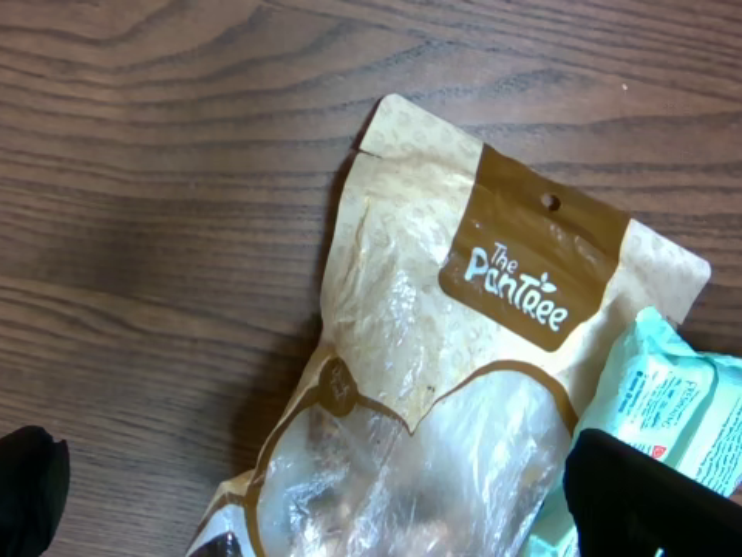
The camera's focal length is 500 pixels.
sideways move to the teal wipes pack: Right: 14.4 cm
the tan Pantree snack bag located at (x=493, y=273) L/R of the jaws: Right
TCP to the teal wipes pack along tool axis: 7.2 cm
lens-to-tan Pantree snack bag distance: 18.2 cm
